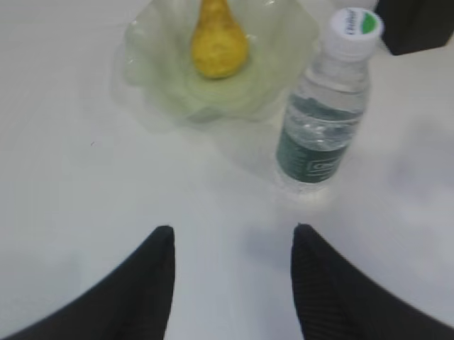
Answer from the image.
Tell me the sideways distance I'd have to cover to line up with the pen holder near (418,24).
21.3 centimetres right.
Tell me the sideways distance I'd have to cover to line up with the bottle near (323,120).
6.5 centimetres right.
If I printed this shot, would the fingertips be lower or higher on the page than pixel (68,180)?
Lower.
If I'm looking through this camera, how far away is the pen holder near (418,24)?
40.0 centimetres.
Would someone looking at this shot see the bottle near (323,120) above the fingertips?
Yes.
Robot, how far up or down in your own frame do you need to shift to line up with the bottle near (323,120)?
0.8 centimetres up.
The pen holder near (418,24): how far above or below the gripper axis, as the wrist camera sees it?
7.1 centimetres up.
